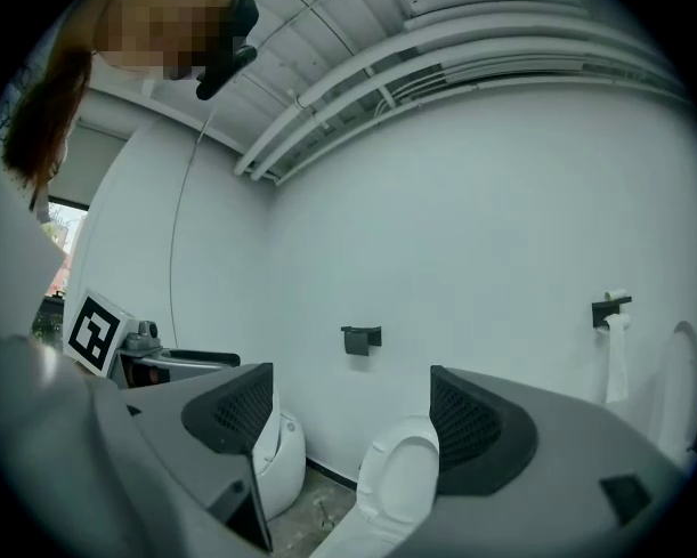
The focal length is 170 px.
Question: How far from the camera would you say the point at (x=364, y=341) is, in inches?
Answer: 29.5in

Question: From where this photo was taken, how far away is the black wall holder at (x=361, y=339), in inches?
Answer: 29.9in

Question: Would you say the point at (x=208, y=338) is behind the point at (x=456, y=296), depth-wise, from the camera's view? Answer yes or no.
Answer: Yes

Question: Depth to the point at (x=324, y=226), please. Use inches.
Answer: 46.7in

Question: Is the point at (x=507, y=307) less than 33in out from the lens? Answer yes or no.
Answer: Yes

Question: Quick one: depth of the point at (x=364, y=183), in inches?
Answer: 41.7in

